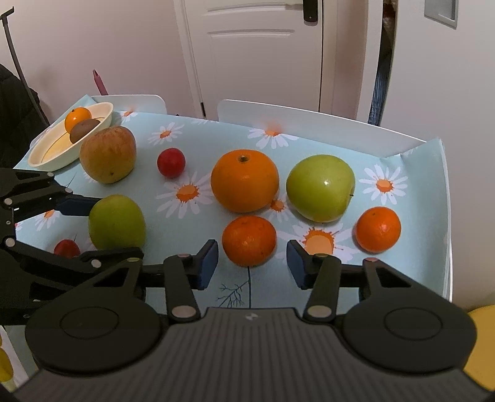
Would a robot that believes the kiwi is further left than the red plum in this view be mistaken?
no
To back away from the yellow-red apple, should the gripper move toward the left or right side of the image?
right
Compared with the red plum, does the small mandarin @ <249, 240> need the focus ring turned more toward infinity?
no
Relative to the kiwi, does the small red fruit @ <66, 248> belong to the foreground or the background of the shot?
the foreground
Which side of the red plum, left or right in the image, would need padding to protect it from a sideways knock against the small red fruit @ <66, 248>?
left
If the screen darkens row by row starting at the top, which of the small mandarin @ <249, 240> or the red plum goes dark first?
the red plum
